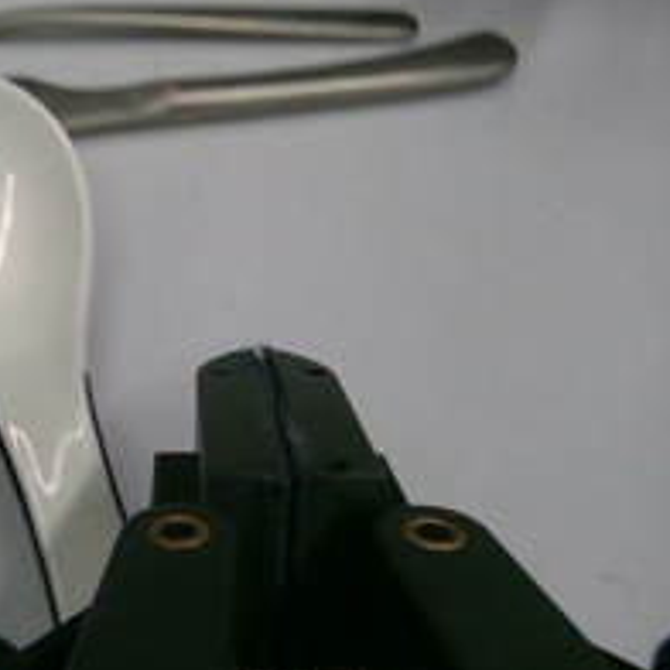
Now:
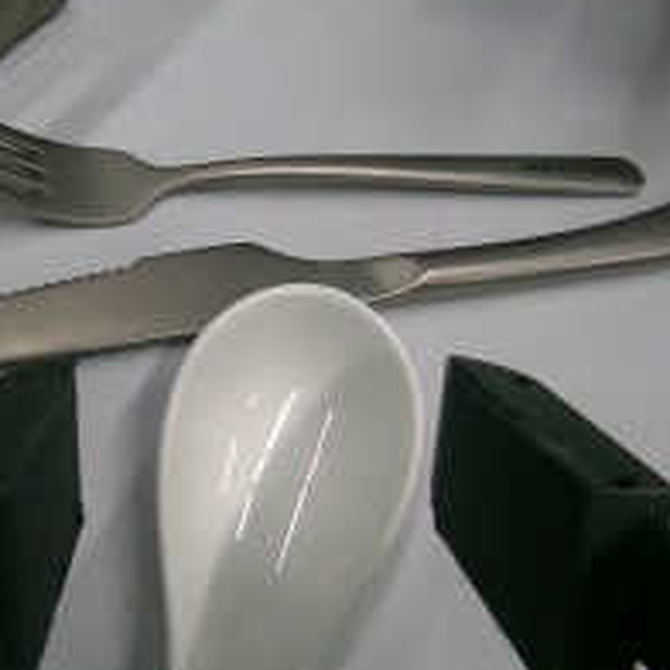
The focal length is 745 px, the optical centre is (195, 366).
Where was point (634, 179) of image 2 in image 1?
[409, 28]
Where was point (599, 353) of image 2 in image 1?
[348, 165]
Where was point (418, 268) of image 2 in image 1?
[177, 94]
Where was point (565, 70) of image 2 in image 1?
out of view
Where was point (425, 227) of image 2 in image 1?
[201, 66]
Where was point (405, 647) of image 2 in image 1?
[116, 384]
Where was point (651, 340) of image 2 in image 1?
[401, 155]
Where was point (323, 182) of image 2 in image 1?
[107, 30]
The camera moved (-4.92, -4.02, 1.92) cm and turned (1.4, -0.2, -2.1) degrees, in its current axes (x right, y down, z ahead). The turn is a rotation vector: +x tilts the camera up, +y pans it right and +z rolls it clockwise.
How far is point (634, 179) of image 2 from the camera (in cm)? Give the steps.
Same point in image 1: (409, 28)
Lens distortion: small
Corrected for the turn = (409, 28) rotated by (-1.4, 0.2, 2.1) degrees = (421, 57)
Parallax in x = 421 - 634 = -213 px
Pixels from centre = 421 - 195 = 226 px
Depth = (focal length * move right - pixels from centre * move ahead) / parallax = (745 * (-4.92) - 226 * 1.92) / (-213) = (-3665.4 - 433.92) / (-213) = -4099.32 / (-213) = 19.2 cm
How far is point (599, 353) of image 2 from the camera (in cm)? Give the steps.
Same point in image 1: (348, 165)
Lens distortion: small
Corrected for the turn = (348, 165) rotated by (-1.4, 0.2, 2.1) degrees = (357, 190)
Parallax in x = 357 - 599 = -242 px
Pixels from centre = 357 - 195 = 162 px
Depth = (focal length * move right - pixels from centre * move ahead) / parallax = (745 * (-4.92) - 162 * 1.92) / (-242) = (-3665.4 - 311.04) / (-242) = -3976.44 / (-242) = 16.4 cm
